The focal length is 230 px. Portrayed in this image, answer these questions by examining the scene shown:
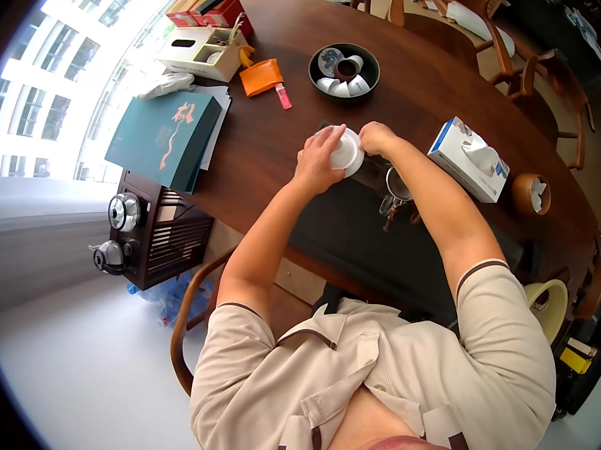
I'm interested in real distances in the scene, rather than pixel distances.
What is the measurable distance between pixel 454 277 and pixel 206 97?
26.34 inches

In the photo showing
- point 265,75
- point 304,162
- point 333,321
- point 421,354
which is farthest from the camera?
point 265,75

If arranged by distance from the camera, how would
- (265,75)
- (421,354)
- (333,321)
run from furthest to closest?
(265,75) → (333,321) → (421,354)

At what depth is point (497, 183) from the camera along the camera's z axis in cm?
43.7

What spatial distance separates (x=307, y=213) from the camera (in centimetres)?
55.3

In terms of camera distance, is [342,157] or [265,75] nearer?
[342,157]

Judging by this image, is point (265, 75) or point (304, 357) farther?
point (265, 75)

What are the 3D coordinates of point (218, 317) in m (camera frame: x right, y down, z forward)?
(-0.111, 0.121, 0.275)

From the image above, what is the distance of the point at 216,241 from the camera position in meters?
1.476

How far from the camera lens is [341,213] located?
527mm

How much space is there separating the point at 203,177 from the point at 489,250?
670 millimetres

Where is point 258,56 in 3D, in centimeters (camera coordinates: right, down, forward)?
(-14.5, -51.3, 56.5)

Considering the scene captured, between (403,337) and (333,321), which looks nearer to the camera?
(403,337)

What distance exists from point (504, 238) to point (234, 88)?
3.047 ft

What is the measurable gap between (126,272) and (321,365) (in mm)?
1126

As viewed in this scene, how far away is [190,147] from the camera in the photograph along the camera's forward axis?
20.85 inches

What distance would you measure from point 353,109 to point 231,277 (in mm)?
497

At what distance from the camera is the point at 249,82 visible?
56.6 centimetres

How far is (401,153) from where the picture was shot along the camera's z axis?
1.108 ft

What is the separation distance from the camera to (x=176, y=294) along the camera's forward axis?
128.1 centimetres

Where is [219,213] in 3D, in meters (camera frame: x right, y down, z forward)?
(-0.232, -0.032, 0.636)

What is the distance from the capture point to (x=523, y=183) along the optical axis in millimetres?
424

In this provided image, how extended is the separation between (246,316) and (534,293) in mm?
798
